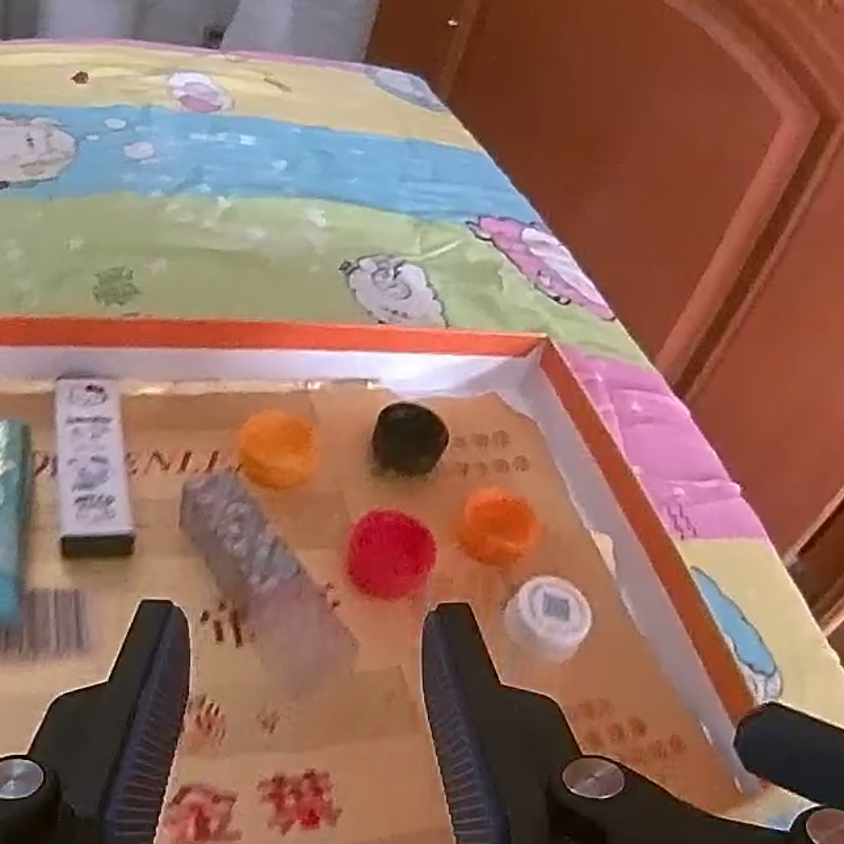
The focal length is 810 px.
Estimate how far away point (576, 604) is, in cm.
27.6
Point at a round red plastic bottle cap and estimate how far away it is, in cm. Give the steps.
Position in the image: (387, 548)
Endpoints: (391, 511), (391, 597)
Size in pixels = 597 - 511 = 86 px
Actual size ≈ 3.1 cm
Depth = focal length · actual size / size in pixels = 810 · 3.1 / 86 = 29.2 cm
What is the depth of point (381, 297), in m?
0.419
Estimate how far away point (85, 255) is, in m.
0.391
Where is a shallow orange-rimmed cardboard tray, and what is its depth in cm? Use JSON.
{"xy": [307, 821], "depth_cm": 20.5}
